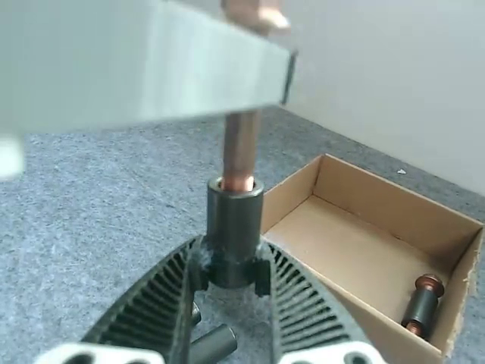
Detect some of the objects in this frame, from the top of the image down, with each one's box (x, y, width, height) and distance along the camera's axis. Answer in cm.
black cylinder with copper rod: [204, 0, 85, 288]; 10.3 cm
cardboard box: [262, 155, 221, 209]; 32.7 cm
black cylinder with copper rod: [402, 274, 42, 65]; 23.9 cm

